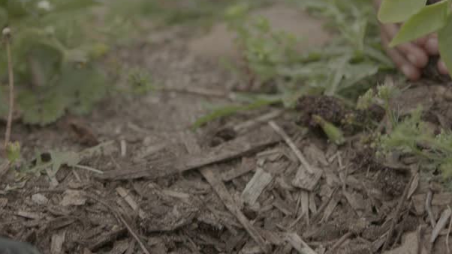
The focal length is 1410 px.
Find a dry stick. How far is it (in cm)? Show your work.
Position in the image: (10, 86)
Endpoints: (7, 149), (8, 28)
Apparent size = √((8 - 7)² + (149 - 28)²) = 121 px
Physical size ≈ 8.7 cm
Depth = focal length × physical size / apparent size = 1410 × 8.7 / 121 = 101.4 cm
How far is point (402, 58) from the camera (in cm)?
101.9
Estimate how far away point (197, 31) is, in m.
1.227
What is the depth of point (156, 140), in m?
1.036
